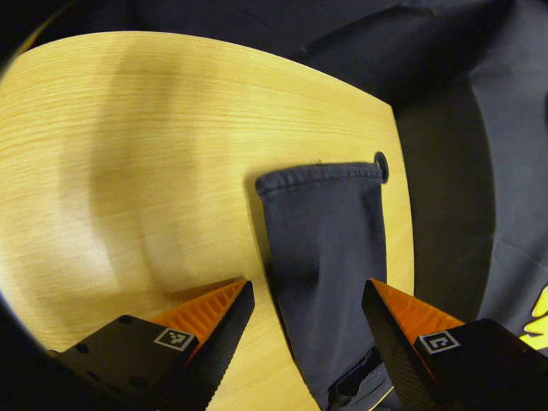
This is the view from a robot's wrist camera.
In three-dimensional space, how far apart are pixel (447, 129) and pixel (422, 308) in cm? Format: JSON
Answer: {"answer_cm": 33.9}
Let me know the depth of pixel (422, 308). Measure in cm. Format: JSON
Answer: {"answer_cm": 8.8}
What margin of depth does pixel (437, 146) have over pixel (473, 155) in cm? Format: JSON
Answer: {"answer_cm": 5.5}
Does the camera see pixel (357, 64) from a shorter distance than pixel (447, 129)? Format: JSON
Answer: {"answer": false}
